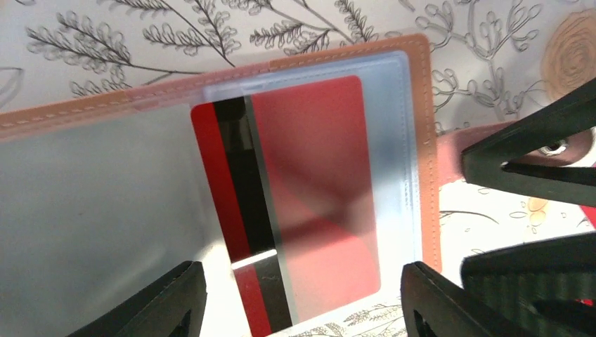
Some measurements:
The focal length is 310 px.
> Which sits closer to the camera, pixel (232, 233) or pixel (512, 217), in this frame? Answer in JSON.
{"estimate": "pixel (232, 233)"}
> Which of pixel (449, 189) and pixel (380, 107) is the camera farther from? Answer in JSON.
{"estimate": "pixel (449, 189)"}
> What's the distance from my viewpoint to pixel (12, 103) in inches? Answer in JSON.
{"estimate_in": 3.4}
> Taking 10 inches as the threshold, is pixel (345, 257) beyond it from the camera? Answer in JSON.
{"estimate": false}
